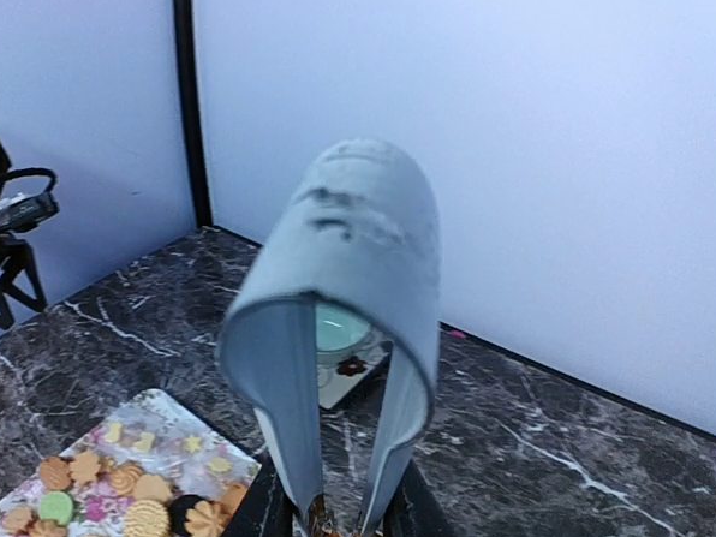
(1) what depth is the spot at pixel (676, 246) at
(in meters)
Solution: About 0.386 meters.
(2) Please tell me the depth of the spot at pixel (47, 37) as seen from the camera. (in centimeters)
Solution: It's about 46.2 centimeters away.
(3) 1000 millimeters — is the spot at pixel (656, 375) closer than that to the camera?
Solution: Yes
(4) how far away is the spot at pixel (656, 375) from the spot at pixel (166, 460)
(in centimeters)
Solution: Estimated: 62.7 centimeters.
